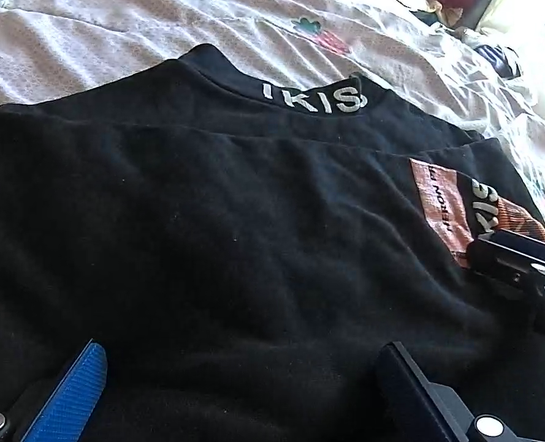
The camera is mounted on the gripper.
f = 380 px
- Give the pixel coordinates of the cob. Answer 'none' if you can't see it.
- none
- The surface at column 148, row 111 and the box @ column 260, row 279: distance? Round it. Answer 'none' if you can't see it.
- none
